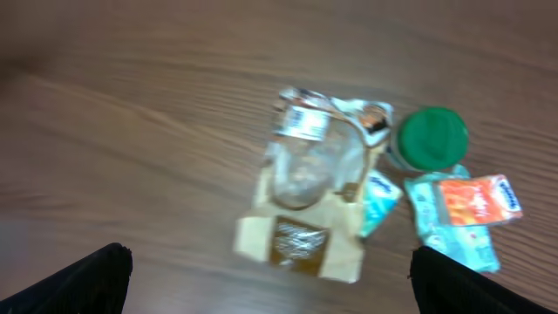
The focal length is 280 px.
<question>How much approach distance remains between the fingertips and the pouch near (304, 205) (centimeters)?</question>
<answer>21.6 centimeters</answer>
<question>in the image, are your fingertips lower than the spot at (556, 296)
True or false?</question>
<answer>false</answer>
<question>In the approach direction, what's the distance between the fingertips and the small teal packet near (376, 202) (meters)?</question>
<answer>0.212 meters</answer>
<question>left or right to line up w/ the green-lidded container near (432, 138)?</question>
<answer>right</answer>
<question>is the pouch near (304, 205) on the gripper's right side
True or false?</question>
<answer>true</answer>
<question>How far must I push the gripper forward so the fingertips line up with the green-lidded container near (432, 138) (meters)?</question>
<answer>0.193 meters</answer>
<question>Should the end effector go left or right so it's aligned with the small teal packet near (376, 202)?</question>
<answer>right</answer>
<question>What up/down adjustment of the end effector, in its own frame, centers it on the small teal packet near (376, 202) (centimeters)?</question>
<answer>down: 12.0 centimeters</answer>
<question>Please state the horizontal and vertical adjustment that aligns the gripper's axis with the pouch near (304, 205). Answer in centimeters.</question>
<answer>right: 3.3 centimeters; down: 12.6 centimeters</answer>
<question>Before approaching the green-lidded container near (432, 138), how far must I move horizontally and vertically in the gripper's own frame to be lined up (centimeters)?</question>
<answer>right: 15.5 centimeters; down: 3.0 centimeters</answer>
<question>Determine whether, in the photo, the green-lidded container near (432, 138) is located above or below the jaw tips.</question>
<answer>above</answer>
